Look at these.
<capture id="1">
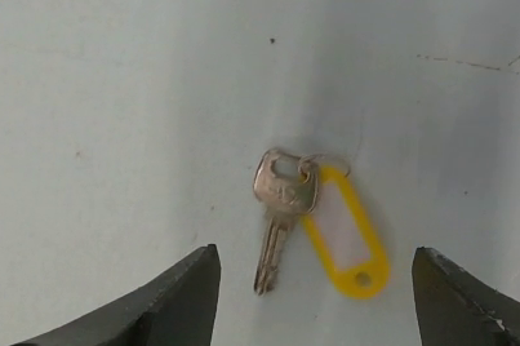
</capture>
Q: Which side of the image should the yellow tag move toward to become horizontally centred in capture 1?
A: Left
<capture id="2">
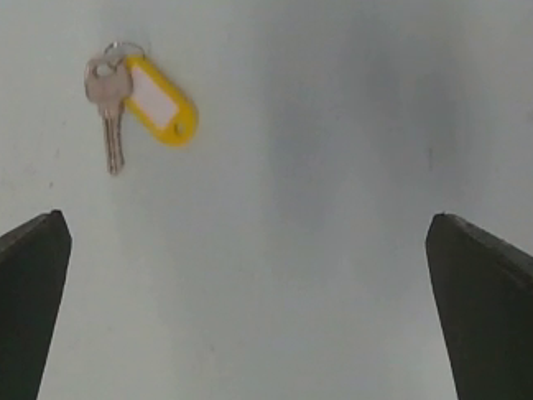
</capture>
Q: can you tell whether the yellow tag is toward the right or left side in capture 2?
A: Left
